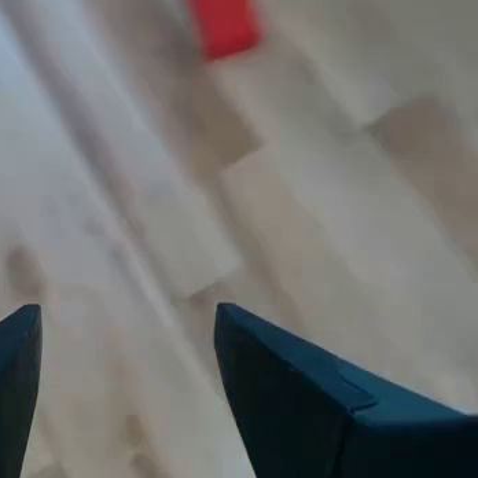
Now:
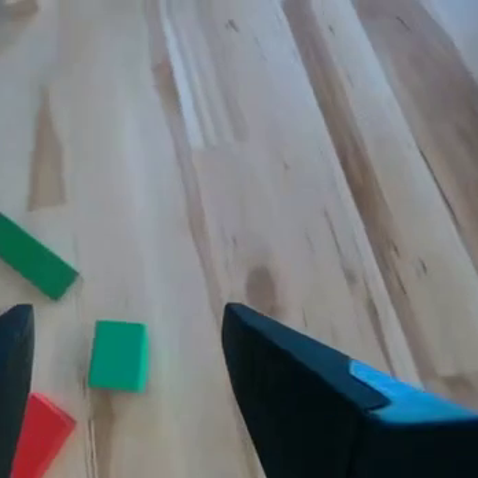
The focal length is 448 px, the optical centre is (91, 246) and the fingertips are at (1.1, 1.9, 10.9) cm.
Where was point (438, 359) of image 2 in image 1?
[180, 282]
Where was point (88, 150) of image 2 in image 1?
out of view
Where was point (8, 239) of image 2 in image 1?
out of view
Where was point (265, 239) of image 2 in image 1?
[12, 219]
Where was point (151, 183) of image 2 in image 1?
out of view
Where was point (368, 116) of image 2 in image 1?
[87, 75]
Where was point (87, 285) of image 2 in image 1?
out of view
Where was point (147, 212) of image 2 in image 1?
out of view
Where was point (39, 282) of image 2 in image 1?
out of view
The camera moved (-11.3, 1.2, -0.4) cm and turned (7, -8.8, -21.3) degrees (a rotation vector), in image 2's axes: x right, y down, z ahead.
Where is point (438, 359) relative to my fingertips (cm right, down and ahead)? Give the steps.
Match in image 1: (180, 282)
Lens distortion: small
With the camera's turn undone = (180, 282) rotated by (-7, 8.8, 21.3) degrees = (224, 385)
Shift in x = 224 − 438 = -214 px
Pixels from centre = 224 − 91 = 133 px
Depth = (focal length × move right − pixels from centre × move ahead) / shift = (448 × (-11.3) − 133 × (-0.4)) / (-214) = (-5062.4 − (-53.2)) / (-214) = -5009.2 / (-214) = 23.4 cm
Right of the camera ≈ 18.4 cm
Down from the camera ≈ 6.0 cm
Offset = (right, down, depth) − fingertips = (18.4, 6.0, 23.4) − (1.1, 1.9, 10.9) = (17.3, 4.1, 12.5) cm
Would the fingertips close on that exact spot? no
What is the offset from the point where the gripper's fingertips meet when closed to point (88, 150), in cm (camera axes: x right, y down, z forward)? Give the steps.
Match in image 1: out of view, so can't triangulate
Depth by eye ≈ 33.8 cm
Right of the camera = (x − centre x) × depth / focal length = (88 − 91) × 33.8 / 448 = -0.2 cm
Down from the camera = (y − centre y) × depth / focal length = (150 − 246) × 33.8 / 448 = -7.2 cm
Offset = (right, down, depth) − fingertips = (-0.2, -7.2, 33.8) − (1.1, 1.9, 10.9) = (-1.3, -9.1, 22.9) cm
Would the fingertips close on that exact spot? no
